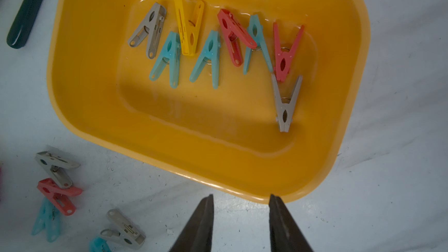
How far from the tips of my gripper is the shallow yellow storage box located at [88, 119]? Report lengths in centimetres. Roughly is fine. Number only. 18
